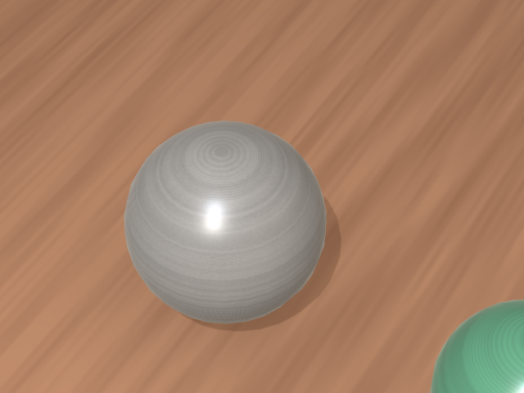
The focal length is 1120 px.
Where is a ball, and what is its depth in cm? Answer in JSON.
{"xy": [225, 222], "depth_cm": 33.6}
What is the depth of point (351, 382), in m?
0.367
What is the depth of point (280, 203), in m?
0.342
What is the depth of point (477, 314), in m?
0.329
